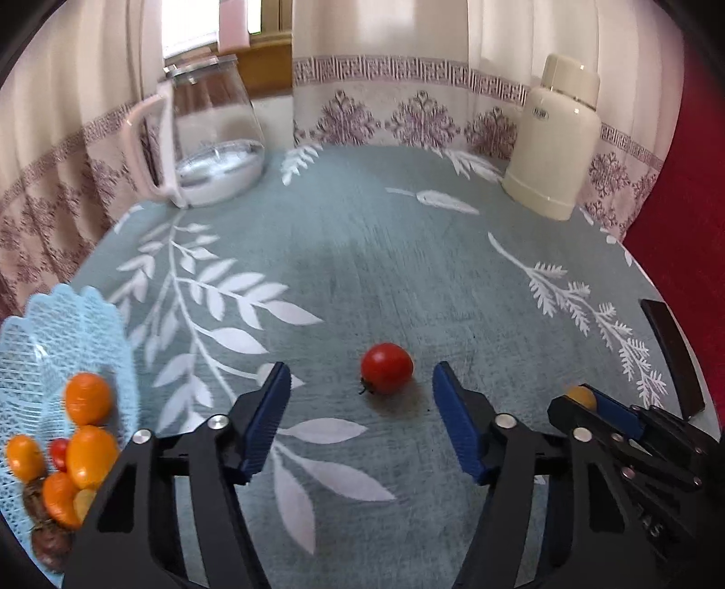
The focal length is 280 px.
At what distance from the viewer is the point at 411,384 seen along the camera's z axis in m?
0.161

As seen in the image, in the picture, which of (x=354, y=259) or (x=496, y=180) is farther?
(x=496, y=180)

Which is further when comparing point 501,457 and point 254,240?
point 254,240

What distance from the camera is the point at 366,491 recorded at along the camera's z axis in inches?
4.60

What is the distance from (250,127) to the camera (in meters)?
0.319

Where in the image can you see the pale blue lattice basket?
(59, 326)

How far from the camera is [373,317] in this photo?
193mm

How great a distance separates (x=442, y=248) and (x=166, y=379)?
24.9cm

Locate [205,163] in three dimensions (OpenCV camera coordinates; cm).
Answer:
(-21.0, -18.2, 30.7)

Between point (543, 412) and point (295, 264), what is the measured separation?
0.717 ft

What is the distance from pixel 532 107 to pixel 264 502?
48.3 centimetres

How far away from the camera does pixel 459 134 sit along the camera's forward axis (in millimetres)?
461

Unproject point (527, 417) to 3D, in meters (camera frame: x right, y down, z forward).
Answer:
(0.106, 0.076, 0.141)

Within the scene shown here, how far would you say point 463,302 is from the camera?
205mm

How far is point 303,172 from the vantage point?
35.6 cm

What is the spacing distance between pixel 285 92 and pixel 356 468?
0.577 m

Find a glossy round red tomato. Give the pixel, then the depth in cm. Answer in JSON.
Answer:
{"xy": [386, 367], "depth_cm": 14.5}

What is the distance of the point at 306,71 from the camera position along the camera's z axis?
0.338m

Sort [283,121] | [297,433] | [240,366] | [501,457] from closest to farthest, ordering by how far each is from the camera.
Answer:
1. [501,457]
2. [297,433]
3. [240,366]
4. [283,121]
